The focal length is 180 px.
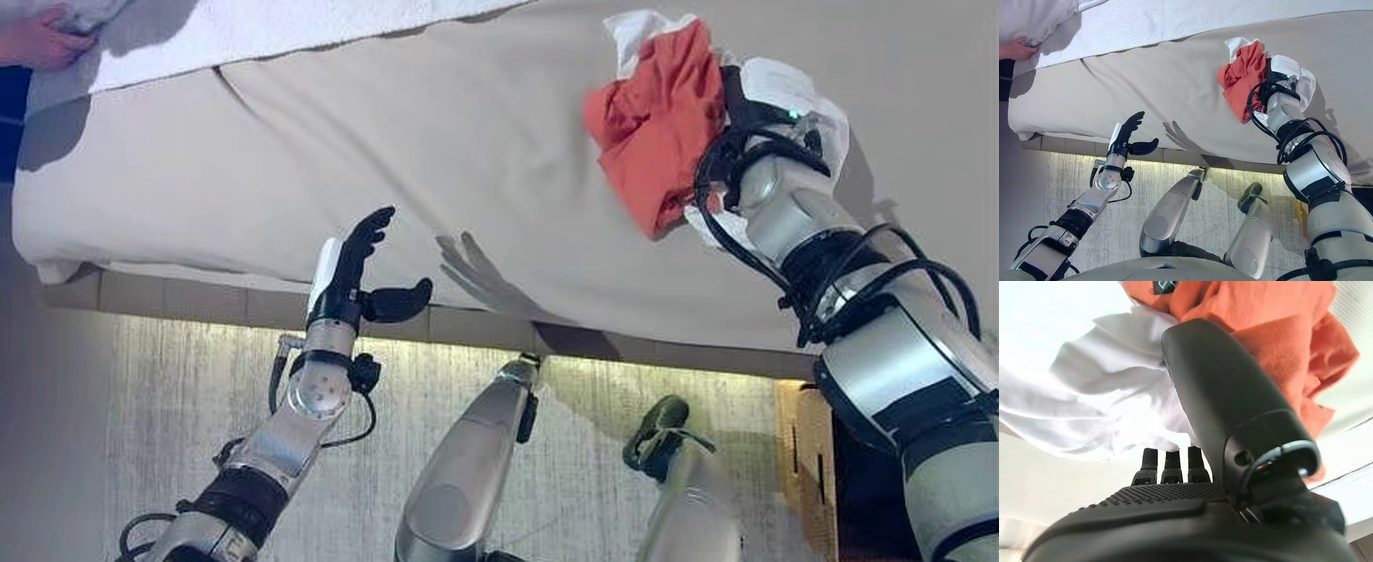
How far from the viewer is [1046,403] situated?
149 mm

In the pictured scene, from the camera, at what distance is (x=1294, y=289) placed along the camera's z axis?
0.13 meters
